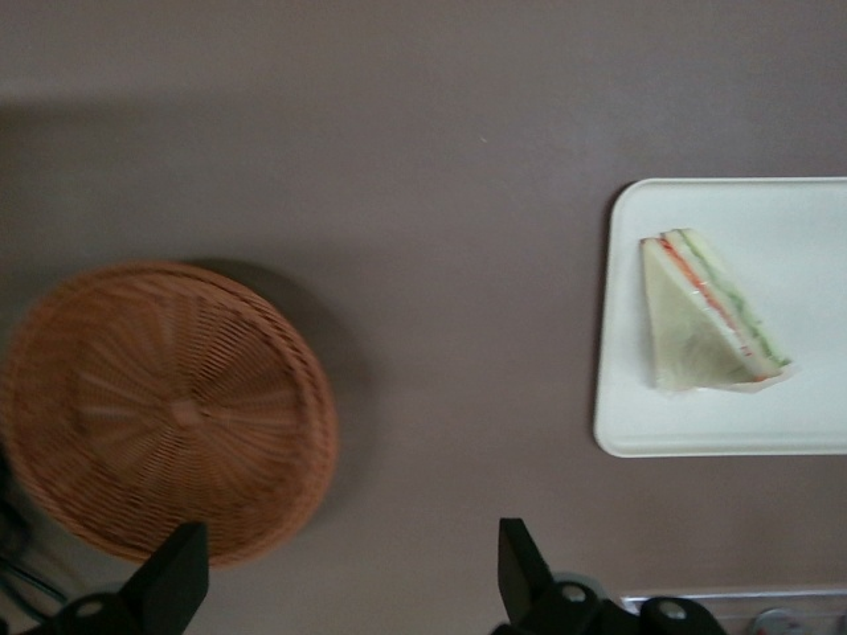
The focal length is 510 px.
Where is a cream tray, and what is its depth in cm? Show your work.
Pixel: (796, 423)
Opposite edges: (719, 179), (719, 455)
Size in the image = 455 - 179 = 276 px
Actual size ≈ 27.0 cm
Distance = focal length * actual size / size in the image = 510 * 27.0 / 276 = 49.9 cm
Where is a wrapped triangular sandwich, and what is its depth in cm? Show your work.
Pixel: (708, 318)
Opposite edges: (707, 245), (724, 388)
Size in the image = sqrt((724 - 707)^2 + (388 - 245)^2) = 144 px
Actual size ≈ 12.9 cm
Distance = focal length * actual size / size in the image = 510 * 12.9 / 144 = 45.7 cm
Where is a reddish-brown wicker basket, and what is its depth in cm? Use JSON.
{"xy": [166, 404], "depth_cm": 48.4}
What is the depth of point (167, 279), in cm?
42.1
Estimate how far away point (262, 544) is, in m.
0.472
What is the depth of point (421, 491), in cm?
52.3
